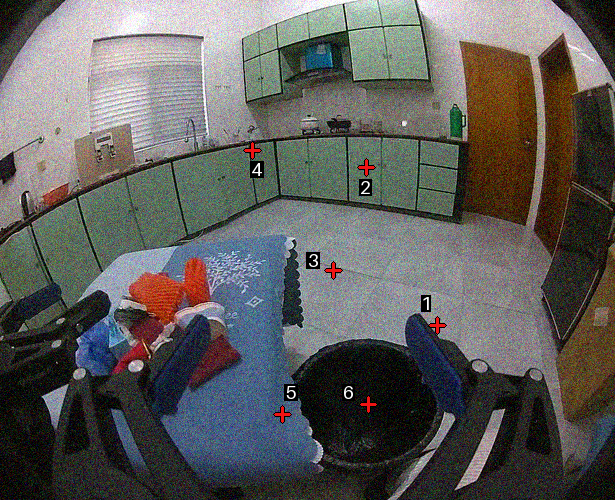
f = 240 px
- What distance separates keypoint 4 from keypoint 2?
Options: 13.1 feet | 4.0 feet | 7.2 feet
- 4.0 feet
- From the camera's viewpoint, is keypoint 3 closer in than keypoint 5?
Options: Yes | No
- No
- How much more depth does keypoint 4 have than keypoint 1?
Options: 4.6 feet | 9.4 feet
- 4.6 feet
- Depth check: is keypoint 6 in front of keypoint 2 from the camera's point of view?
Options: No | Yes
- Yes
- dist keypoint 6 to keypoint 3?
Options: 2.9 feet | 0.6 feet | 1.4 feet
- 2.9 feet
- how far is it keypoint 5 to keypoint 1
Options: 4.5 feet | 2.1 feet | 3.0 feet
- 3.0 feet
